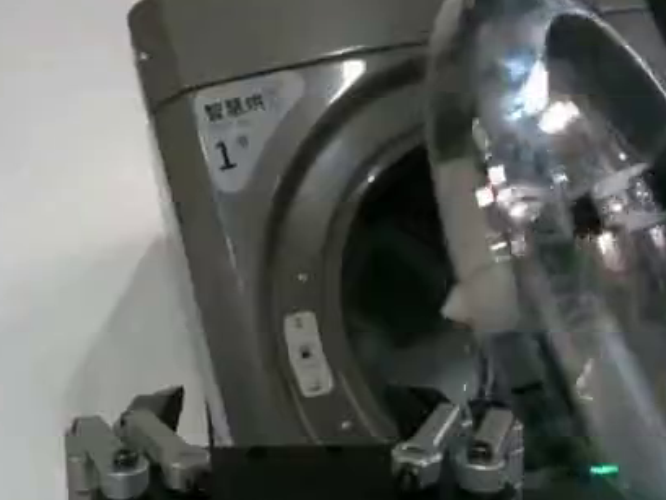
does the spot at (370, 223) sit further than 0.3 m away from the lens
True or false? true
From where this photo was taken, how far away is the spot at (311, 285) (metres)? Answer in a sentence. The spot at (311, 285) is at a depth of 0.568 m.
Which is farther from the spot the photo was taken from, the spot at (228, 355) or the spot at (25, 0)? Answer in a sentence. Out of the spot at (228, 355) and the spot at (25, 0), the one further from the camera is the spot at (25, 0).
In this image, which is closer: the spot at (36, 494) or the spot at (368, 15)? Answer in a sentence. Looking at the spot at (36, 494) and the spot at (368, 15), what sits nearer the lens is the spot at (368, 15).
What distance separates the spot at (311, 285) from the spot at (228, 355) (metres)? Answer in a sentence. The distance from the spot at (311, 285) to the spot at (228, 355) is 0.114 m.
Is the spot at (337, 305) more than 1.4 m from where the picture was taken? True or false? false
